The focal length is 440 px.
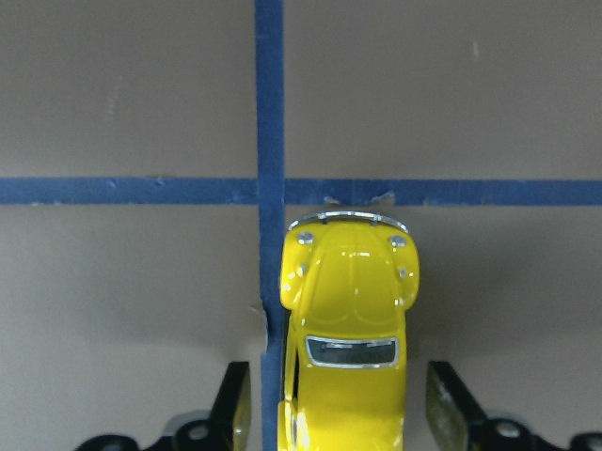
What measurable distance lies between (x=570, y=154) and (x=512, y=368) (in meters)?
0.089

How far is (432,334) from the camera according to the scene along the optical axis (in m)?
0.176

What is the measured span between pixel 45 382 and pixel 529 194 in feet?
0.671

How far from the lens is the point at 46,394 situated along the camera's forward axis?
0.574 ft

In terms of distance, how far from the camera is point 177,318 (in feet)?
0.563

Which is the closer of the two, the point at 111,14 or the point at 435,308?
the point at 111,14

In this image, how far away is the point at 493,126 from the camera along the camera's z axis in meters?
0.163

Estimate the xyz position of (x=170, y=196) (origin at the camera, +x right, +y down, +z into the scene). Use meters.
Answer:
(-0.050, -0.011, 0.163)

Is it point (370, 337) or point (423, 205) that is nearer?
point (370, 337)

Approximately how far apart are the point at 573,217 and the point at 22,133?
21.0 cm

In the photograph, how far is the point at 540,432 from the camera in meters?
0.185

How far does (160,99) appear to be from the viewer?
0.516ft

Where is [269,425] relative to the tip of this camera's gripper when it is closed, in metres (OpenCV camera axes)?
(-0.027, 0.025, 0.020)

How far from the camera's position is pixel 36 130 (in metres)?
0.158

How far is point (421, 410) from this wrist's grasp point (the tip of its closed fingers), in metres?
0.047

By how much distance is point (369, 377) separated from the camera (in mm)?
133

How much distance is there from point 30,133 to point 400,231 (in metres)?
0.137

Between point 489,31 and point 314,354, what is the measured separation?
12.9 centimetres

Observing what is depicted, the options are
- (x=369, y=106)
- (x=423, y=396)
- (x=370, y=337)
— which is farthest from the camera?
(x=423, y=396)

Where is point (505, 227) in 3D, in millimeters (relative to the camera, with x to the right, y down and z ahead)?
(78, 0, 170)

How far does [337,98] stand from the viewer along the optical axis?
15.9 centimetres

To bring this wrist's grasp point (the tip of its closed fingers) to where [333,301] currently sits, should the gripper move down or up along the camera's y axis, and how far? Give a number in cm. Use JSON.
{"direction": "up", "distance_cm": 3.4}

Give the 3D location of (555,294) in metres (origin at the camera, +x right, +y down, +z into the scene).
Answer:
(0.101, 0.027, 0.175)

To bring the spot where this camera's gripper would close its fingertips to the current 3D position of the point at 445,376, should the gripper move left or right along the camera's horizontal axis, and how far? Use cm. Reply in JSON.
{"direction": "right", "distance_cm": 3.3}

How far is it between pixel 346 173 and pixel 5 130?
4.94 inches

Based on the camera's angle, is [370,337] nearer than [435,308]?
Yes

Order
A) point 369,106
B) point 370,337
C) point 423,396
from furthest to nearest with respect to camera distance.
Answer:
point 423,396 > point 369,106 > point 370,337
